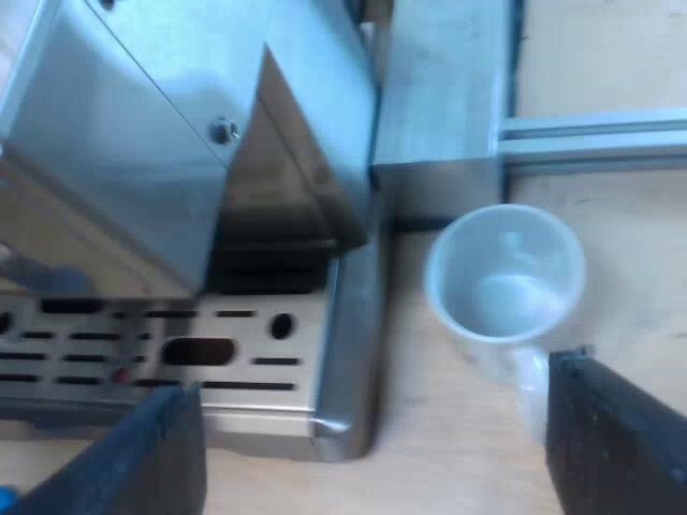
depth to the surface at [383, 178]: 43.6 centimeters
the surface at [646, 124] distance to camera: 44.5 centimeters
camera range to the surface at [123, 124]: 19.9 centimeters
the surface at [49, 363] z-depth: 45.4 centimeters
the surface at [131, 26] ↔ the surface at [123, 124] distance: 3.1 centimeters
